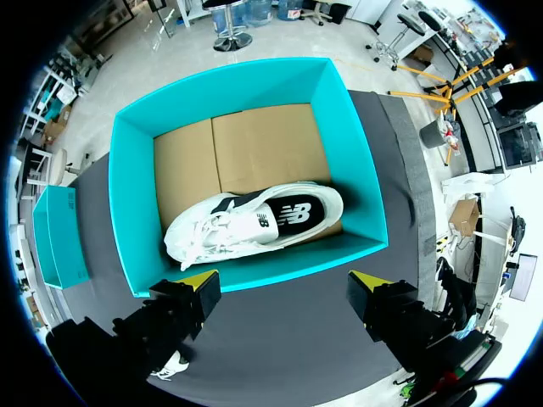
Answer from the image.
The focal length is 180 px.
please estimate depth for the surface at 203,142
(in inches) A rough figure will do. 12 inches
If you measured straight from the surface at 344,126 to the surface at 379,159 with a ruler, what would you get in inches? A rough figure will do. 7 inches
The surface at 150,228 — depth in inches? A rough figure will do. 10 inches
